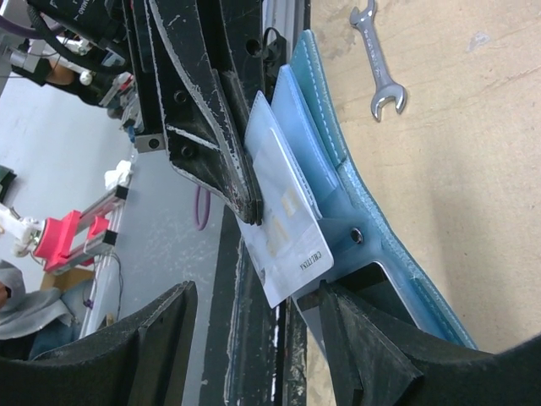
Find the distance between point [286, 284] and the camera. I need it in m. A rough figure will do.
Maybe 0.15 metres.
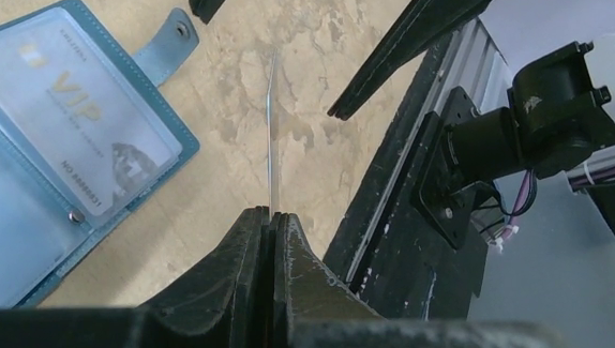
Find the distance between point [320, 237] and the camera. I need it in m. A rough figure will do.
Maybe 0.32 metres.
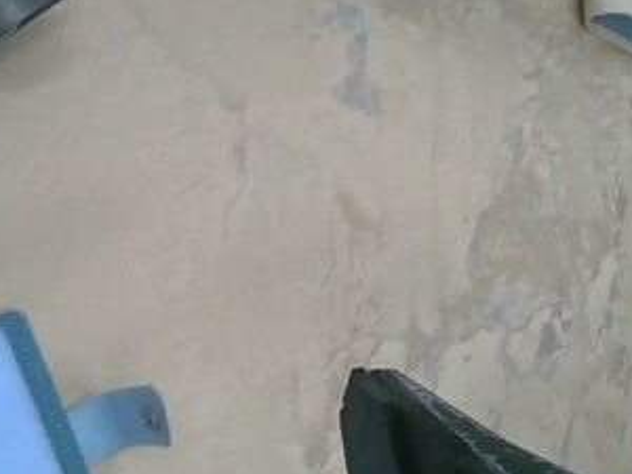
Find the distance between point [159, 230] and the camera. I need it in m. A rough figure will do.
Maybe 0.36 metres.
